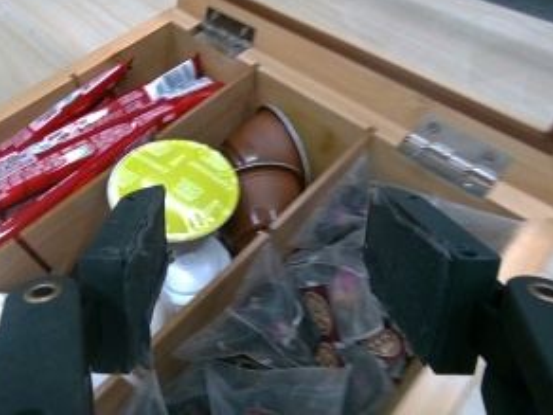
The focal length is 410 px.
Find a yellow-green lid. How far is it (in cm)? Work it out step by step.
Pixel: (178, 163)
Edge pixels: (125, 156), (230, 217)
Size in pixels = √((230 − 125)² + (217 − 156)²) = 121 px
Physical size ≈ 5.3 cm
Depth = focal length × physical size / size in pixels = 410 × 5.3 / 121 = 18.0 cm
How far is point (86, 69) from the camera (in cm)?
22.2
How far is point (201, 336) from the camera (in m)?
0.151
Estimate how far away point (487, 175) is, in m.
0.165
